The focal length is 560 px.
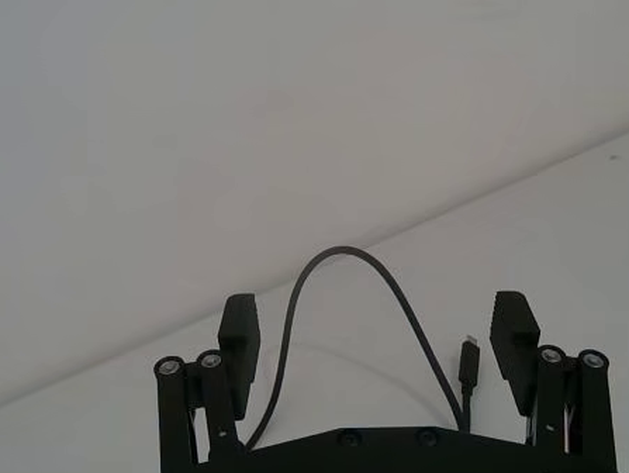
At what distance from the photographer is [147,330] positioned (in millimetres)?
452

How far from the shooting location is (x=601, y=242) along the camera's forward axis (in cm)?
39.9

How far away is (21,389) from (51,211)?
0.143 m

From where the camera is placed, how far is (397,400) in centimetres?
35.2

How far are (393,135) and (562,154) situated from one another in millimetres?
206

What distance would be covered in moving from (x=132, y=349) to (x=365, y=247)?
8.48 inches

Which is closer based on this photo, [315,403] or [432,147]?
[315,403]

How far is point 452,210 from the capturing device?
0.546 m

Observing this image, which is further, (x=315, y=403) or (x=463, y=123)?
(x=463, y=123)

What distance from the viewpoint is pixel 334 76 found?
17.78 inches

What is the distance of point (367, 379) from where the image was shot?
1.235 feet

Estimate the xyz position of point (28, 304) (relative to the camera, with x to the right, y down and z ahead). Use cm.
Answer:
(-20.0, 4.8, 40.5)

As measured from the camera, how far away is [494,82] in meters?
0.504

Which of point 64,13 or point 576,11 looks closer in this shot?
point 64,13

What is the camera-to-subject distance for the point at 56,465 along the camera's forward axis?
37.8cm

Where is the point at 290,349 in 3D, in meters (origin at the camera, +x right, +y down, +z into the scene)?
(-0.018, 0.087, 0.427)

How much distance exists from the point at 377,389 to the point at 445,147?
257mm

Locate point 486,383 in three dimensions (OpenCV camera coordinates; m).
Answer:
(0.106, 0.091, 0.334)

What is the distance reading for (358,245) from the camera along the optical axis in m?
0.509

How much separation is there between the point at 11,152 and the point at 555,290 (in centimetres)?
37.4

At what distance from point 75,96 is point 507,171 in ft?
1.318
